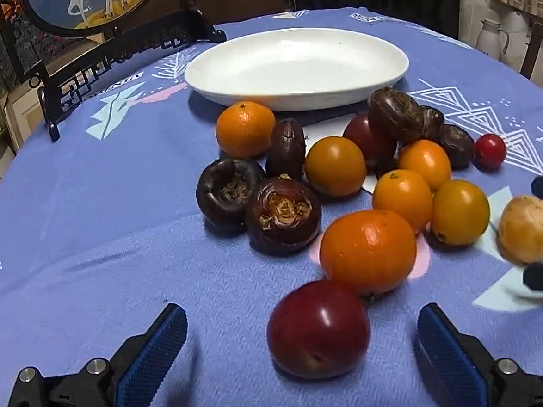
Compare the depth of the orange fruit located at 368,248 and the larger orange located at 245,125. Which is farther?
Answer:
The larger orange, by depth.
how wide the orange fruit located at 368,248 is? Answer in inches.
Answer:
Maybe 1.7 inches.
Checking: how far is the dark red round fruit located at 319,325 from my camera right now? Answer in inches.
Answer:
3.7 inches or so.
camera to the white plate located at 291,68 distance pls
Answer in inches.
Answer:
Estimated at 12.3 inches.
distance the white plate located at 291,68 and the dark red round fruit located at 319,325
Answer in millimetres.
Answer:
Best guess: 318 millimetres.
